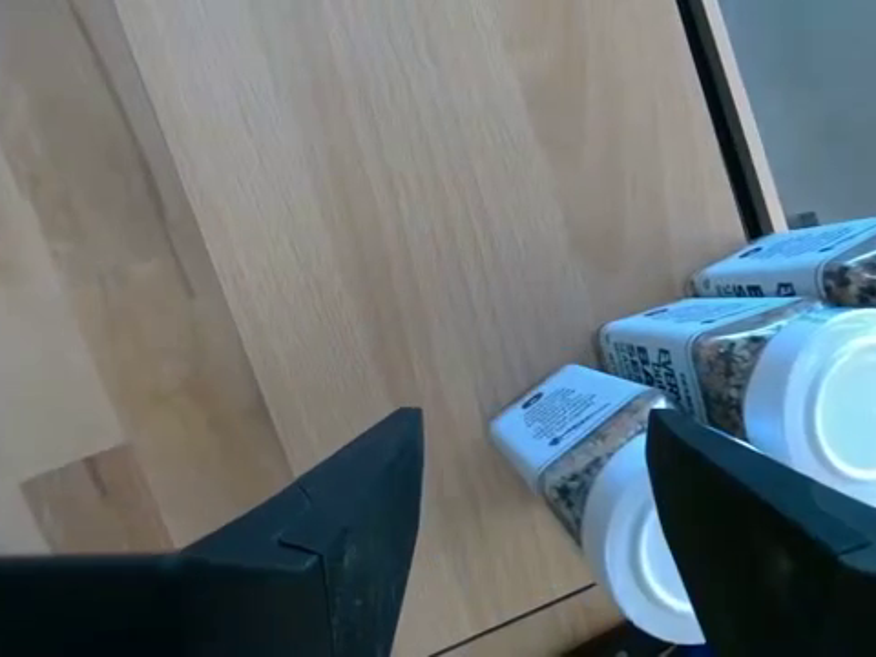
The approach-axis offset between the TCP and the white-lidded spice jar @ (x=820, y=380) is 1.9 cm.
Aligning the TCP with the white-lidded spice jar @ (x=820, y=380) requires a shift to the right.
